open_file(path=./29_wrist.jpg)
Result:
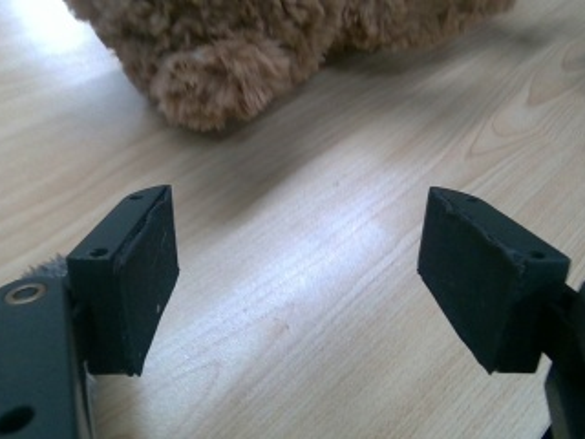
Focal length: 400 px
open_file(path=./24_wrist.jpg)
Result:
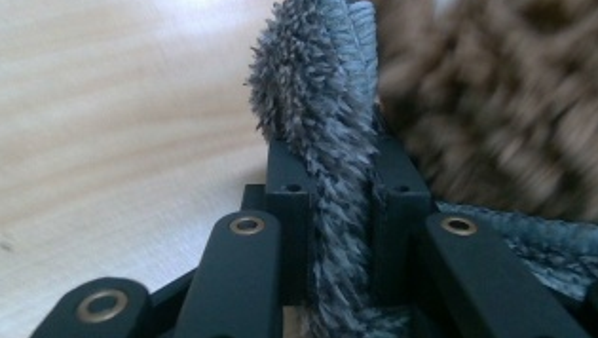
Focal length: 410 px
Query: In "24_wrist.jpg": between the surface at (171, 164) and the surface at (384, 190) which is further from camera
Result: The surface at (171, 164)
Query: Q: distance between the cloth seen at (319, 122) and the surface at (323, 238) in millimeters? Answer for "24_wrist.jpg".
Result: 27 mm
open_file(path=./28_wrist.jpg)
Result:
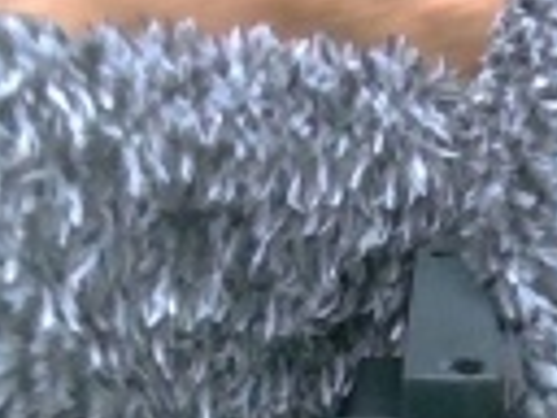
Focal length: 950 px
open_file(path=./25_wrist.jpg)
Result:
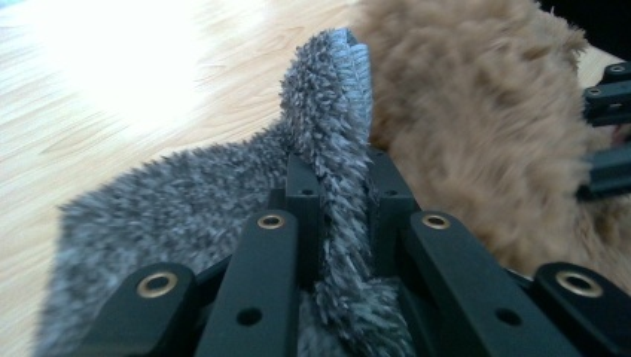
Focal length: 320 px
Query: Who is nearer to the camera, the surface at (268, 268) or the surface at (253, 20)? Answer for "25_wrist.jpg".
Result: The surface at (268, 268)
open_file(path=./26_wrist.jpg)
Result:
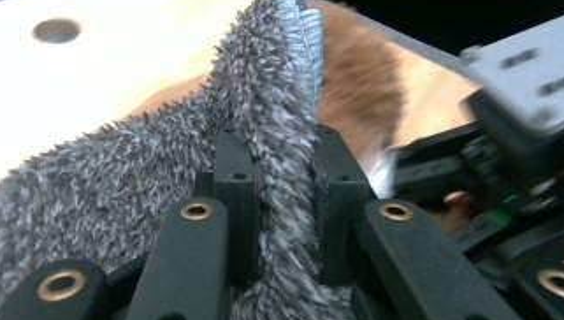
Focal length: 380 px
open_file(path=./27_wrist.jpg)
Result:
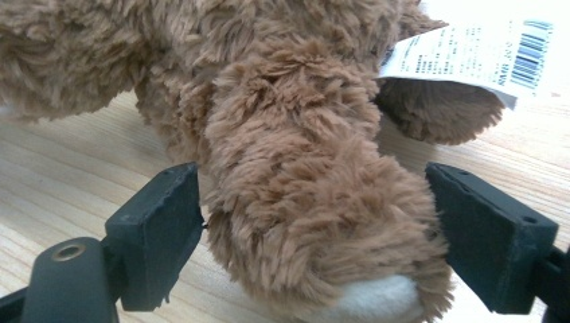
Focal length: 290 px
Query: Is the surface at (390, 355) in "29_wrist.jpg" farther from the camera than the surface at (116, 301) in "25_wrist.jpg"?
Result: Yes
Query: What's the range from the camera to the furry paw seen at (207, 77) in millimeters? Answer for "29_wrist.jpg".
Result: 201 mm
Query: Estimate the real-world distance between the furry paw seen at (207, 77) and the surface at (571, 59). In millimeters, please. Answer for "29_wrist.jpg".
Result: 269 mm
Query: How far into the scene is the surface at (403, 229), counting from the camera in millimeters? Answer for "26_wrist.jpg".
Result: 72 mm
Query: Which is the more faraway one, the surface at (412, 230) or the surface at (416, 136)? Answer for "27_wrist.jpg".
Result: The surface at (416, 136)
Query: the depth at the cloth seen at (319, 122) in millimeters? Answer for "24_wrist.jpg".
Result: 95 mm
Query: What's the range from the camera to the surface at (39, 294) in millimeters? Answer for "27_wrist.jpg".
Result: 50 mm
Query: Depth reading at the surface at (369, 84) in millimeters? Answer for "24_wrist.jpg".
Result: 98 mm
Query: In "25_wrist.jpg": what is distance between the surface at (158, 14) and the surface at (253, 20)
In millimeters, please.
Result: 100 mm
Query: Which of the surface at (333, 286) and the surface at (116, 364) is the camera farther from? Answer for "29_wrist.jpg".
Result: The surface at (333, 286)
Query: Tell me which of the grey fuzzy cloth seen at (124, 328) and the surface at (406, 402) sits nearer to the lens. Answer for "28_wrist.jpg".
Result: The surface at (406, 402)
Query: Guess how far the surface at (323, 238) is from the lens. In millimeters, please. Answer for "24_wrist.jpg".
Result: 87 mm
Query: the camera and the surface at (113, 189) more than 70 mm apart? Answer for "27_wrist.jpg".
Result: Yes
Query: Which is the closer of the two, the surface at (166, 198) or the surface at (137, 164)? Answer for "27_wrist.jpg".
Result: The surface at (166, 198)
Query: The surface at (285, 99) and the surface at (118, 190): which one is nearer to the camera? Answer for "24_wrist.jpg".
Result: The surface at (285, 99)
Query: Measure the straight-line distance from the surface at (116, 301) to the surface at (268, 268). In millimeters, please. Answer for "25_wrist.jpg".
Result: 27 mm
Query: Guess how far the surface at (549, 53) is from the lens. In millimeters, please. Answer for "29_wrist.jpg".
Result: 301 mm
